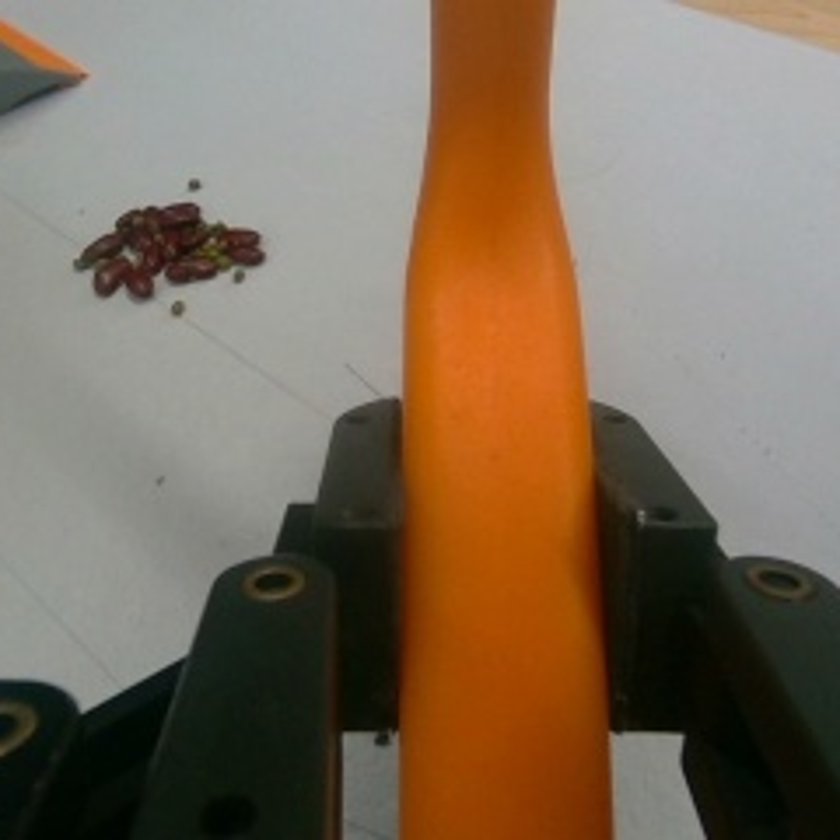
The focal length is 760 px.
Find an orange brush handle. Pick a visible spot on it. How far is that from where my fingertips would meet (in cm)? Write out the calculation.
Where the fingertips would meet: at (471, 463), depth ≈ 11.2 cm
Orange brush handle: at (502, 621), depth ≈ 8.0 cm
Ahead = object depth - fingertip depth = 8.0 - 11.2 = -3.2 cm
Right of the fingertips ≈ 0.1 cm
Down from the fingertips ≈ 1.5 cm
Straight-line distance = sqrt(ahead^2 + right^2 + down^2) = sqrt((-3.2)^2 + 0.1^2 + 1.5^2) = 3.5 cm
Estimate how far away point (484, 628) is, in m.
0.08
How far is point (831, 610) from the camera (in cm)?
6.6
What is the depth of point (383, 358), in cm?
24.8
